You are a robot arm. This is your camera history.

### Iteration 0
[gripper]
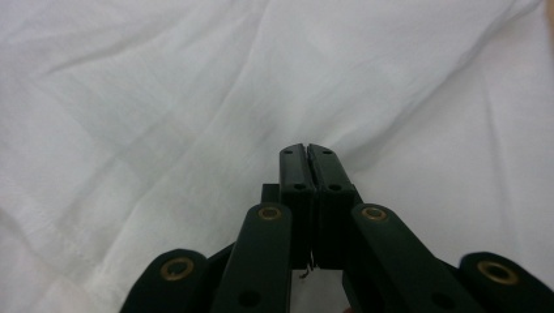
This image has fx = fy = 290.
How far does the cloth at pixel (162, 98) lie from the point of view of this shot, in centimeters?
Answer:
About 17.5cm.
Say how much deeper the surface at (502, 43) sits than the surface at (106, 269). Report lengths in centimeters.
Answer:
About 4.0cm.
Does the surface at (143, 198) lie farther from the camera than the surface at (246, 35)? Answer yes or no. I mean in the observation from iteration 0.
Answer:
No.
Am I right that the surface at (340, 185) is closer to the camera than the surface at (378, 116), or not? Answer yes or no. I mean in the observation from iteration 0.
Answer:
Yes.

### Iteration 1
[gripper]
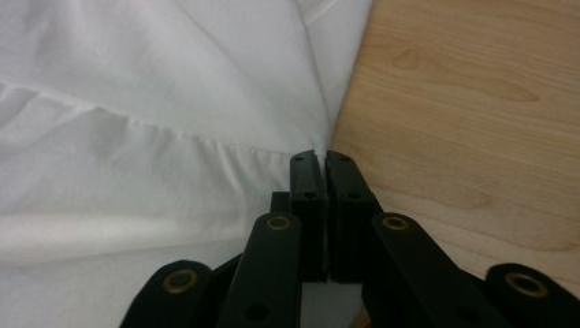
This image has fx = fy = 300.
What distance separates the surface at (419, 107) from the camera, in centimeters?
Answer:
About 13.2cm.
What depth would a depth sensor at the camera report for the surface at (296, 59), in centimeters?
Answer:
About 13.7cm.

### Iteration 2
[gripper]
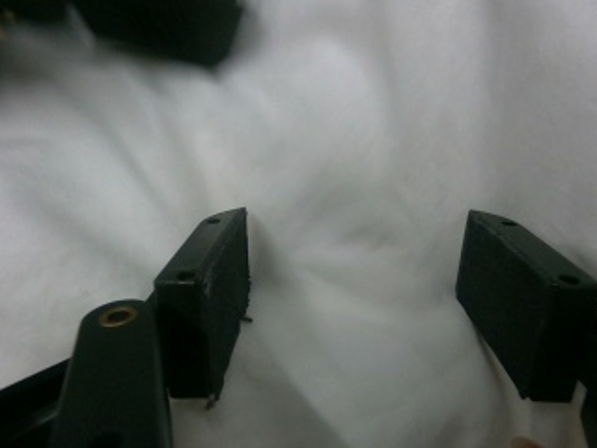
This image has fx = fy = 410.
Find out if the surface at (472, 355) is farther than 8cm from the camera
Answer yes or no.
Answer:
Yes.
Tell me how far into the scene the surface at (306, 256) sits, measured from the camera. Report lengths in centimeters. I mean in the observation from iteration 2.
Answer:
About 14.1cm.
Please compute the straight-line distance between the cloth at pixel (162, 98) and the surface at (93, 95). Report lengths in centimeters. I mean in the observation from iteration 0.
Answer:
About 4.3cm.
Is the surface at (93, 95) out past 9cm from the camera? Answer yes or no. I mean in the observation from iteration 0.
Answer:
Yes.
